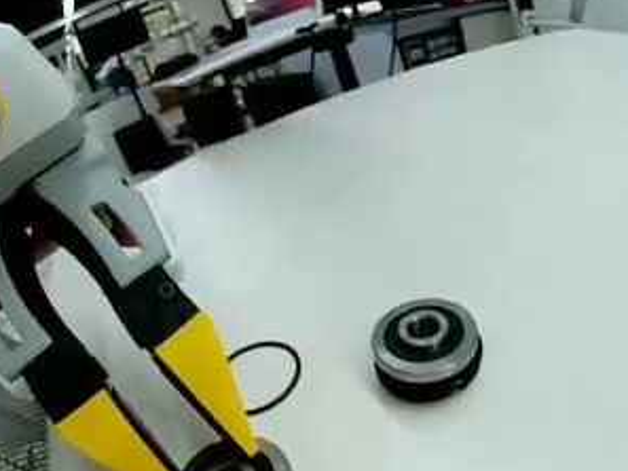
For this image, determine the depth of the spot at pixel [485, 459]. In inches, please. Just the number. 5.1
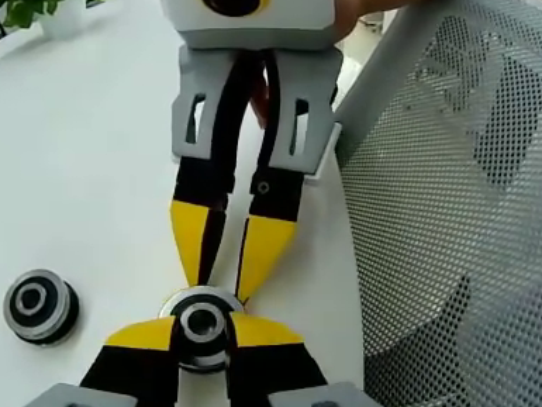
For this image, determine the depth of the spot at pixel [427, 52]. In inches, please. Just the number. 8.1
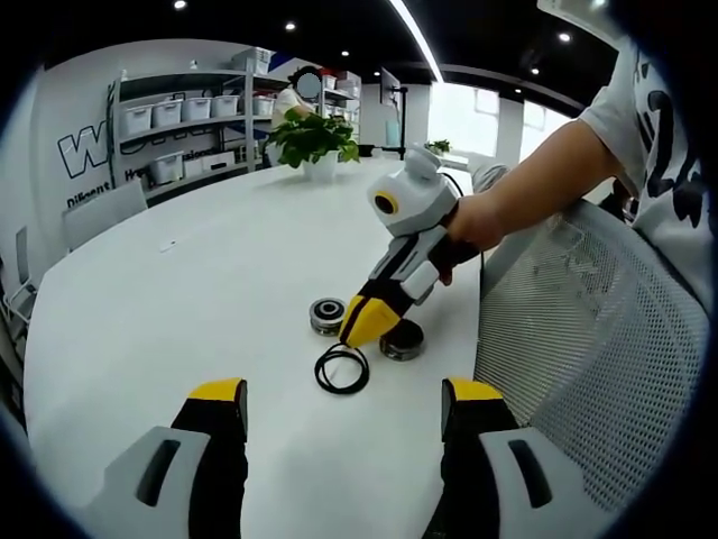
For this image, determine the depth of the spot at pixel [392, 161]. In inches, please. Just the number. 63.9
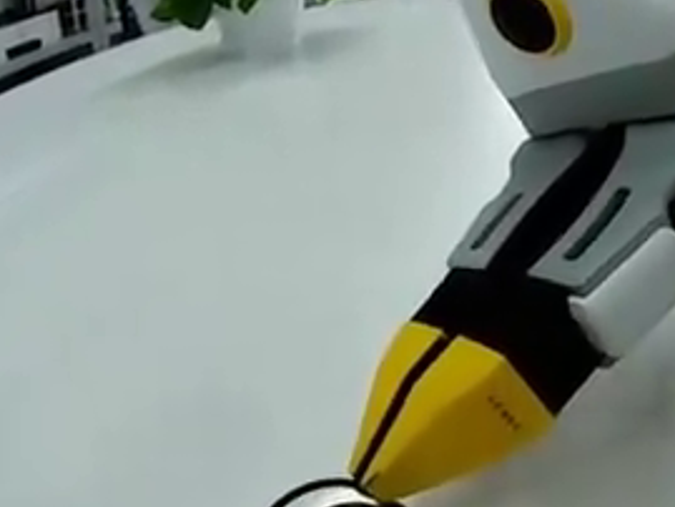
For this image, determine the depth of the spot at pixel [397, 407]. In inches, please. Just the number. 5.3
